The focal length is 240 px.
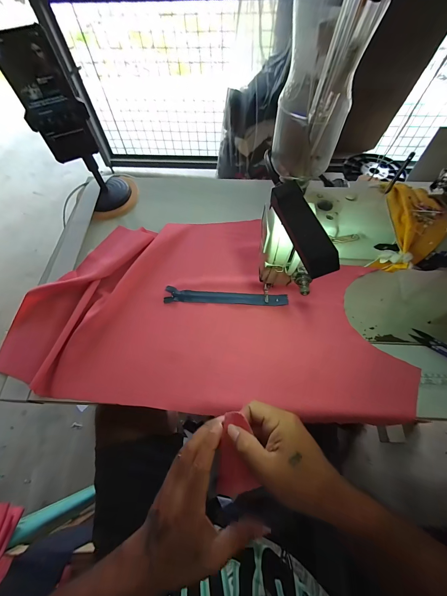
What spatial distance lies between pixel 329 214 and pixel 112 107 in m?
1.79

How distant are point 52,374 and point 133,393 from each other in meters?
0.14

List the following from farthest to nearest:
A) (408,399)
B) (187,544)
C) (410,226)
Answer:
1. (408,399)
2. (410,226)
3. (187,544)

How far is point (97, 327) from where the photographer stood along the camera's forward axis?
1.386 ft

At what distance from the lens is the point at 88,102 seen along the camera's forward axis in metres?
1.45

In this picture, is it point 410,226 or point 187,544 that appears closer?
point 187,544

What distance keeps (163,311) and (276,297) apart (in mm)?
213

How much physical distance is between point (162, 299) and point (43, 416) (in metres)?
0.96

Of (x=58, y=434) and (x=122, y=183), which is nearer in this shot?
(x=122, y=183)

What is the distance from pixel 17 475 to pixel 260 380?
44.26 inches

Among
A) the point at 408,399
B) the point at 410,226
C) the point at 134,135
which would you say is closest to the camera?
the point at 410,226

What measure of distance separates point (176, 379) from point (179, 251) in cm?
25.7

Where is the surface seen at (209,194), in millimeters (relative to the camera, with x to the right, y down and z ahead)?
(-35, -255, 605)

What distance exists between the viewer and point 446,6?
120.6 centimetres

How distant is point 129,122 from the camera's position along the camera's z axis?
1548mm

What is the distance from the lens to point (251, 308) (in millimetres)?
457

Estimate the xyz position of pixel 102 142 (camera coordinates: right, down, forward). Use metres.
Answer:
(-0.816, -1.051, 1.649)

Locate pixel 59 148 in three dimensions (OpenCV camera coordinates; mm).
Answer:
(-302, -276, 451)

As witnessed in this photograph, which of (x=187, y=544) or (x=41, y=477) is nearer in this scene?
(x=187, y=544)

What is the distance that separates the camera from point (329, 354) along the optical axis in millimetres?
426

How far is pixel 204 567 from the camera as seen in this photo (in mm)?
234

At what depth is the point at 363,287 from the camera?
1.576 ft

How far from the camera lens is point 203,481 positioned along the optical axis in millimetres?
243
